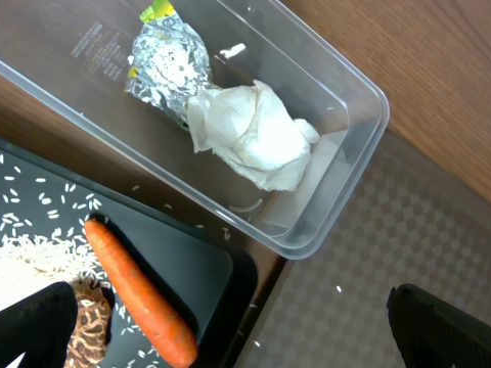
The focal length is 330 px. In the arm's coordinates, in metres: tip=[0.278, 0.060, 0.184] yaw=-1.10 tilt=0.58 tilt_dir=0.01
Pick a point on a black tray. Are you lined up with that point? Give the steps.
Black tray: at (197, 250)
Spot straight below the gripper: (169, 235)
Error right in the image ~ 0.024 m
Error up in the image ~ -0.014 m
Image right, in the arm's axes = (cos(yaw), sin(yaw)) = (cos(-1.10), sin(-1.10)) = (0.454, -0.891)
Image up, in the arm's axes = (-sin(yaw), cos(yaw)) = (0.891, 0.454)
Move = error right * image right + error up * image up = 0.024 * (0.454, -0.891) + (-0.014) * (0.891, 0.454) = (-0.002, -0.028) m
Target = tip + move = (0.278, 0.060) + (-0.002, -0.028) = (0.276, 0.032) m
Distance to move = sqrt((-0.002)**2 + (-0.028)**2) = 0.028 m
Lined up (within 0.02 m)? 0.028 >= 0.02, so no
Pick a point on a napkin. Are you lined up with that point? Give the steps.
Napkin: at (254, 133)
Spot straight below the gripper: (169, 235)
Error right in the image ~ 0.061 m
Error up in the image ~ 0.083 m
Image right, in the arm's axes = (cos(yaw), sin(yaw)) = (cos(-1.10), sin(-1.10)) = (0.454, -0.891)
Image up, in the arm's axes = (-sin(yaw), cos(yaw)) = (0.891, 0.454)
Move = error right * image right + error up * image up = 0.061 * (0.454, -0.891) + 0.083 * (0.891, 0.454) = (0.102, -0.017) m
Target = tip + move = (0.278, 0.060) + (0.102, -0.017) = (0.380, 0.043) m
Distance to move = sqrt(0.102**2 + (-0.017)**2) = 0.103 m
Lined up (within 0.02 m)? 0.103 >= 0.02, so no
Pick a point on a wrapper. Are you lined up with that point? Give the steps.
Wrapper: at (166, 61)
Spot straight below the gripper: (169, 235)
Error right in the image ~ -0.009 m
Error up in the image ~ 0.132 m
Image right, in the arm's axes = (cos(yaw), sin(yaw)) = (cos(-1.10), sin(-1.10)) = (0.454, -0.891)
Image up, in the arm's axes = (-sin(yaw), cos(yaw)) = (0.891, 0.454)
Move = error right * image right + error up * image up = -0.009 * (0.454, -0.891) + 0.132 * (0.891, 0.454) = (0.114, 0.068) m
Target = tip + move = (0.278, 0.060) + (0.114, 0.068) = (0.392, 0.128) m
Distance to move = sqrt(0.114**2 + 0.068**2) = 0.133 m
Lined up (within 0.02 m)? 0.133 >= 0.02, so no
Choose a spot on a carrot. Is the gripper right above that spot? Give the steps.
Carrot: at (136, 296)
Spot straight below the gripper: (169, 235)
Error right in the image ~ -0.025 m
Error up in the image ~ -0.045 m
Image right, in the arm's axes = (cos(yaw), sin(yaw)) = (cos(-1.10), sin(-1.10)) = (0.454, -0.891)
Image up, in the arm's axes = (-sin(yaw), cos(yaw)) = (0.891, 0.454)
Move = error right * image right + error up * image up = -0.025 * (0.454, -0.891) + (-0.045) * (0.891, 0.454) = (-0.051, 0.002) m
Target = tip + move = (0.278, 0.060) + (-0.051, 0.002) = (0.227, 0.062) m
Distance to move = sqrt((-0.051)**2 + 0.002**2) = 0.051 m
Lined up (within 0.02 m)? 0.051 >= 0.02, so no
